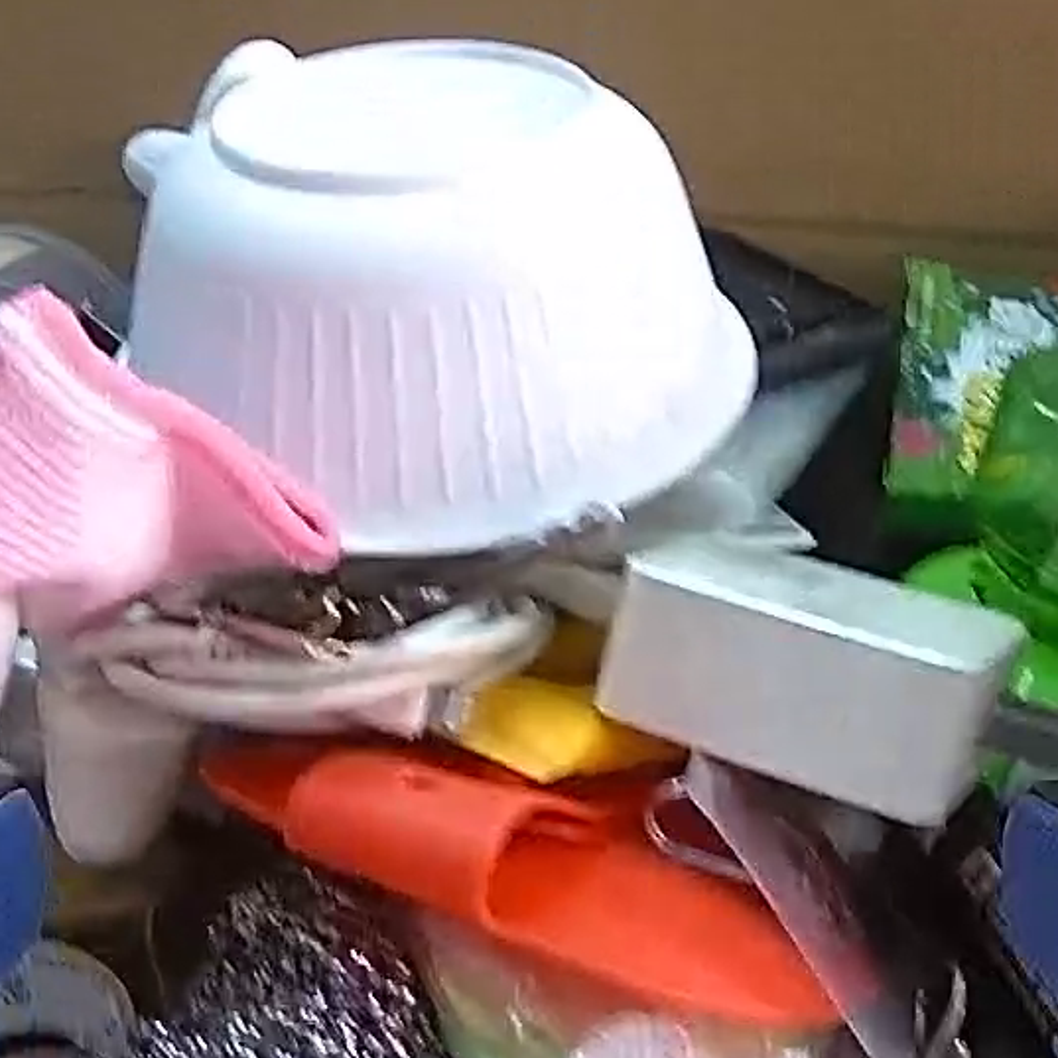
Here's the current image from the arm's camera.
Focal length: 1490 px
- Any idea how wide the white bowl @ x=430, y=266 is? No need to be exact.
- Approximately 10 centimeters.
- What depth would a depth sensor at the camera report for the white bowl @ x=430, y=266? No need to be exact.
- Approximately 22 centimeters.
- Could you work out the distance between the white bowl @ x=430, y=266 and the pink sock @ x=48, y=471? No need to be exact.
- Approximately 7 centimeters.
